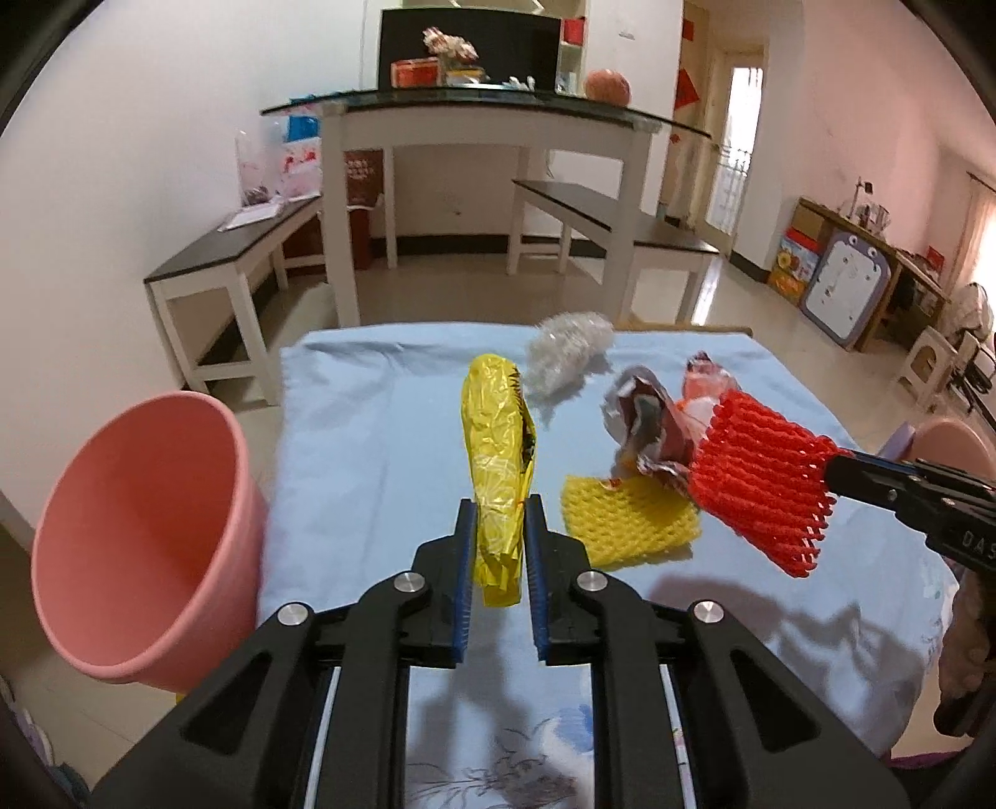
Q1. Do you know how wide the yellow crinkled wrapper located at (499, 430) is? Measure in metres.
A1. 0.021 metres

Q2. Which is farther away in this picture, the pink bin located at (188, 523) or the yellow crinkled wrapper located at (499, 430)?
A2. the pink bin

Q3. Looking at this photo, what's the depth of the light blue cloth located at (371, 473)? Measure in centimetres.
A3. 23.0 centimetres

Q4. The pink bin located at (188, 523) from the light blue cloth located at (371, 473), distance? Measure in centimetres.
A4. 22.2 centimetres

